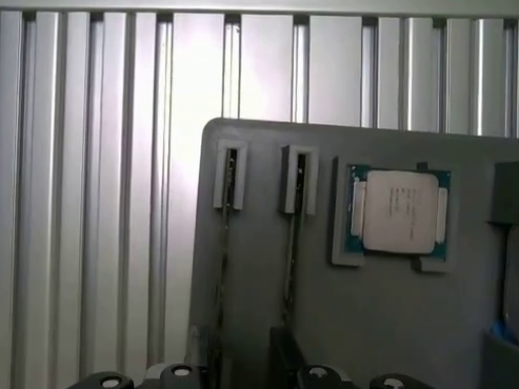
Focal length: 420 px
<question>Does the width of the square processor @ (397,207) exceed 3 cm?</question>
<answer>Yes</answer>
<question>What's the camera's distance to the square processor @ (397,207)?</question>
<answer>About 21.4 cm</answer>
